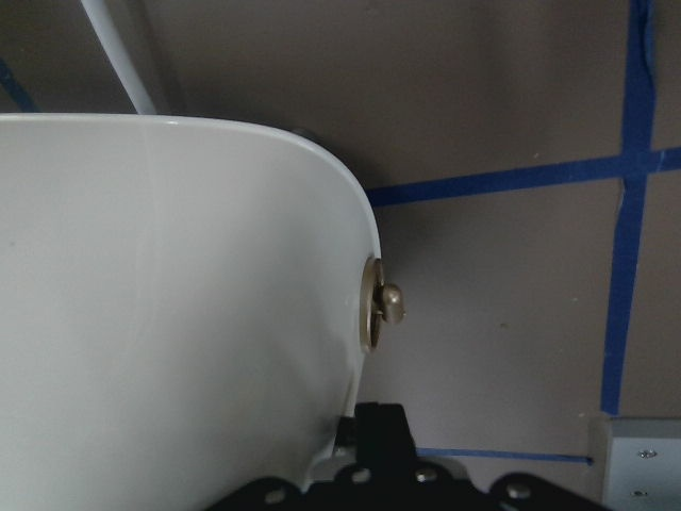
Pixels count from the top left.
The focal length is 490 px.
A straight line from pixel column 553, row 169 to the brass knob at pixel column 388, row 303 would be 8.3 centimetres long.
The distance from the camera to pixel column 118, row 458 is 18.7 centimetres.
From where the picture was taken, pixel column 461, row 43 is about 16.6 centimetres away.
The scene depth at the brass knob at pixel column 388, row 303 is 18.8 centimetres.
Along the camera's viewing axis, pixel column 150, row 285 is 19.9 centimetres out.
